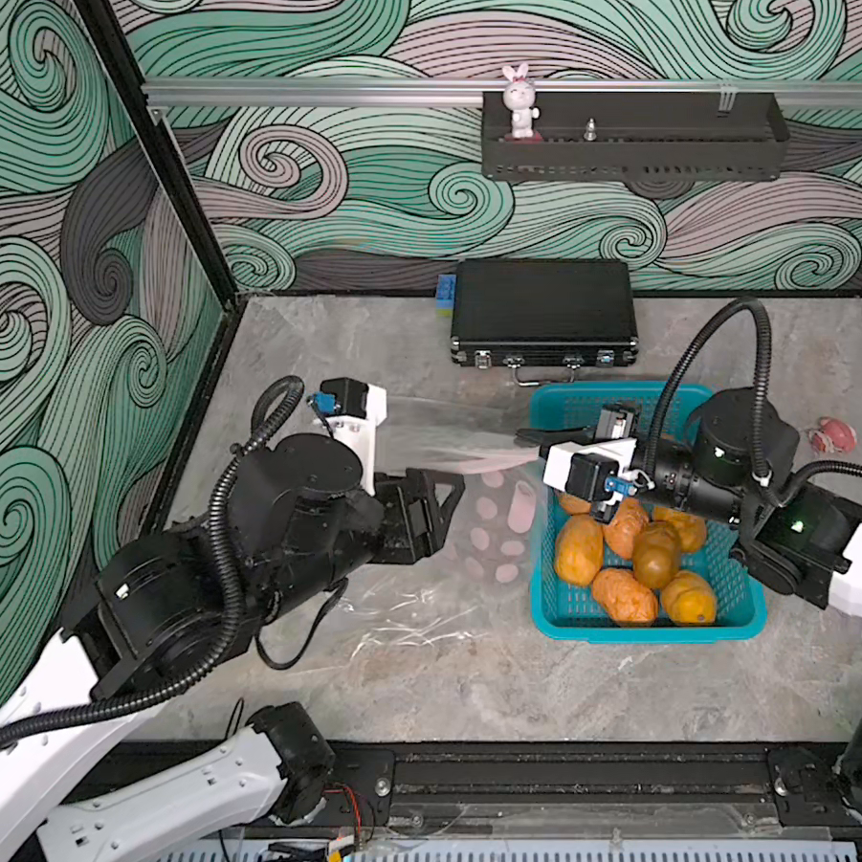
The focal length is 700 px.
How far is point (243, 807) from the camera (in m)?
0.601
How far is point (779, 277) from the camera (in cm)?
126.1
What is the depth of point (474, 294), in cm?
117.2
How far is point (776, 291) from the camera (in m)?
1.277
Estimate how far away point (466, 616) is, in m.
0.871
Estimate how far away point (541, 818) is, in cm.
74.0
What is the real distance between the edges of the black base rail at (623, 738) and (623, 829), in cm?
8.5
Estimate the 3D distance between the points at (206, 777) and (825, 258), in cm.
115.1
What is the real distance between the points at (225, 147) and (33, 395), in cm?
46.0
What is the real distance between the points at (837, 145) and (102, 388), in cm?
110.5
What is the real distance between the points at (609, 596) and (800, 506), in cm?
36.4
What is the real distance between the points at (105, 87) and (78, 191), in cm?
16.3
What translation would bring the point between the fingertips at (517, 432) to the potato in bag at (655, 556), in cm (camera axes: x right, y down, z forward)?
16.2, 17.0, 20.0
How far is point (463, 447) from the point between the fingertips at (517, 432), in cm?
5.0
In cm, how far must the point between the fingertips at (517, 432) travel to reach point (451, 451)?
6.2
